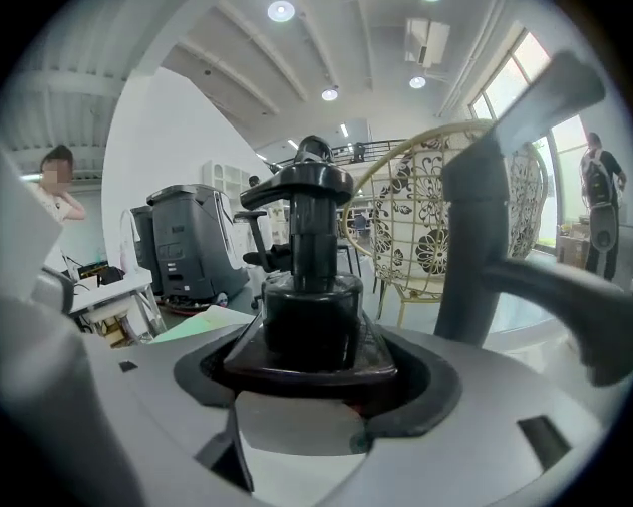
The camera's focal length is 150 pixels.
Camera-to-pixel (398,271) range? Use inches. No need to be exact. Reply in plain English.
Somewhere near 11 inches.
Report the depth value at pixel (240,161). Use inches. No need to be exact. Reply in plain English.
Its depth is about 111 inches.
For this image, is the camera closer to pixel (226,322) or not, when compared with pixel (213,290)? True or false?
True.
Say the depth of pixel (246,291). Use inches. No need to be exact. Reply in plain English.
Maybe 58 inches.
